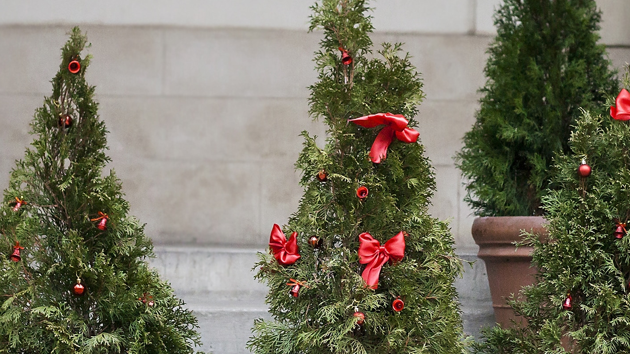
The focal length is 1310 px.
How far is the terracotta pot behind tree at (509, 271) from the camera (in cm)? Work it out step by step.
Edges: (507, 216), (507, 328)
Real size ≈ 37.8 cm
Size in pixels = 328 - 216 = 112 px
Depth = focal length · real size / size in pixels = 1310 · 37.8 / 112 = 442.1 cm
